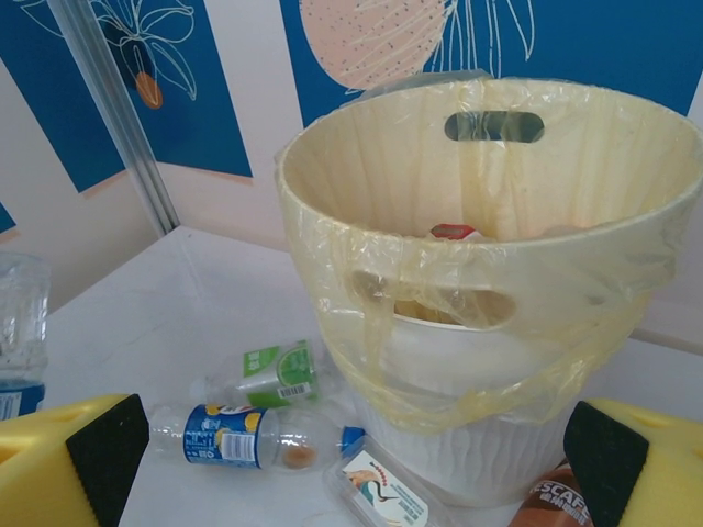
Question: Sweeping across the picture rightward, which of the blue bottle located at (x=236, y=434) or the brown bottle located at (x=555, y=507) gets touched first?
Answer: the blue bottle

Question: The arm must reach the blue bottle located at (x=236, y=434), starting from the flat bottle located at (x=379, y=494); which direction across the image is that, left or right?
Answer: left

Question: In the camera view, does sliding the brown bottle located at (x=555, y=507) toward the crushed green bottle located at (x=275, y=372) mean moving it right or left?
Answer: left

